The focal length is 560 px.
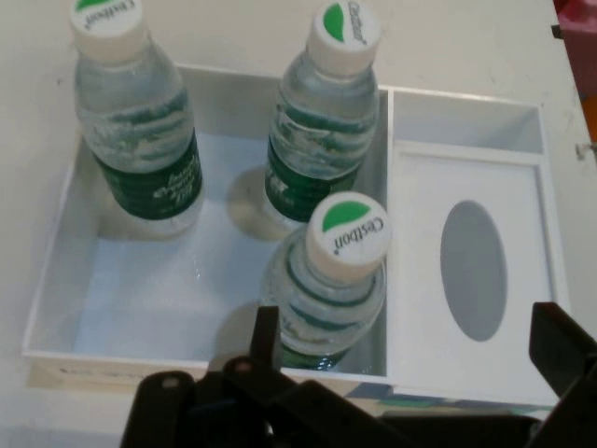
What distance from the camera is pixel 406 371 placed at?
310 mm

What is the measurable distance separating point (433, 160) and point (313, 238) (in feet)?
0.588

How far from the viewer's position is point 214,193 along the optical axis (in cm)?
42.2

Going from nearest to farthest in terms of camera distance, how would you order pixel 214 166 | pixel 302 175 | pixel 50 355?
1. pixel 50 355
2. pixel 302 175
3. pixel 214 166

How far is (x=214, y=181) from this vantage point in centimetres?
42.6

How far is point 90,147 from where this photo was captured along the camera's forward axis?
30.9 cm

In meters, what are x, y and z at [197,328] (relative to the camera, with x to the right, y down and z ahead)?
(-0.068, 0.070, 0.379)

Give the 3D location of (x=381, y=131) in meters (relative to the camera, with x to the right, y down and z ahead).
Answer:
(0.055, -0.062, 0.376)

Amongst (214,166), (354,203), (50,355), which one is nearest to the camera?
(354,203)

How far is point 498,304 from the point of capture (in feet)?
1.088

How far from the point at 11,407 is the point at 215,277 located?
14.6cm

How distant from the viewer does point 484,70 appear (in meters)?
0.496

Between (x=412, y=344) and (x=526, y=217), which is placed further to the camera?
(x=526, y=217)

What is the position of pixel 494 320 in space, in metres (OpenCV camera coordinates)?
(0.113, 0.056, 0.327)

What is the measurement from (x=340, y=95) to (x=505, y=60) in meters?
0.289

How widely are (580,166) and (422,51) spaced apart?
0.537ft

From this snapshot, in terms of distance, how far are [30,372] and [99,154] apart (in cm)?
15.3

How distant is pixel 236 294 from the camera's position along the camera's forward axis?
0.391m

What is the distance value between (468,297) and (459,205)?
0.059m

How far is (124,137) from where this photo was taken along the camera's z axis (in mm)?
291

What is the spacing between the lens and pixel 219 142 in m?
0.440

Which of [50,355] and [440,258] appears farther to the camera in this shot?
[440,258]
